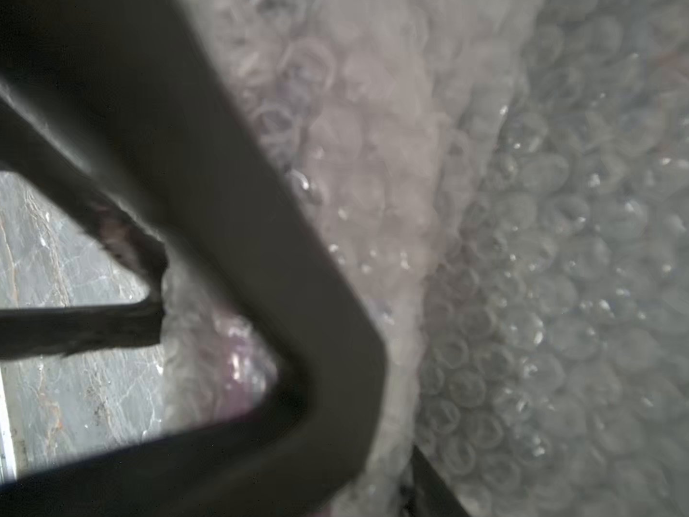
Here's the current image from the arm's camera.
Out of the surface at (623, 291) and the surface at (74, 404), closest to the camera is the surface at (623, 291).
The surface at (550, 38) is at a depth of 84 mm.
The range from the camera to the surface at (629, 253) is 86 mm.
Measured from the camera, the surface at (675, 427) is 90 mm away.
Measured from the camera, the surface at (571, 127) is 86 mm away.
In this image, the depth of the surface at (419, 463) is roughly 80 mm.
